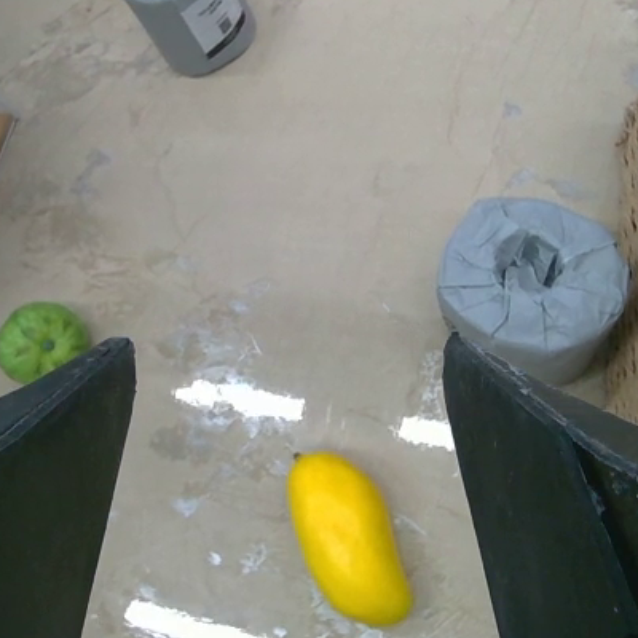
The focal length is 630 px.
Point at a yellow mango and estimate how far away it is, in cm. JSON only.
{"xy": [351, 533], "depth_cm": 40.8}
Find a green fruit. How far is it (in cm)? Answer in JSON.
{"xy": [43, 342], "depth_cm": 52.2}
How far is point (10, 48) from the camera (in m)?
0.77
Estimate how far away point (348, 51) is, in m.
0.63
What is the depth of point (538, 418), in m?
0.09
